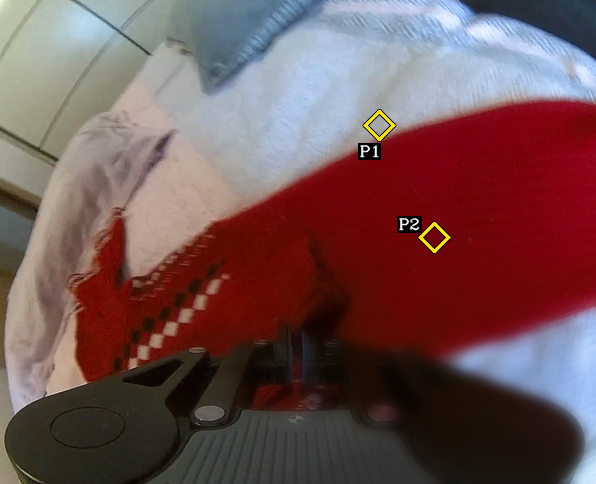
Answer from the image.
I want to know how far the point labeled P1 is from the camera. 19.7cm
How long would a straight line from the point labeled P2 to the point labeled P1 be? 9.8cm
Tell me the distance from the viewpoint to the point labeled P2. 14.6cm
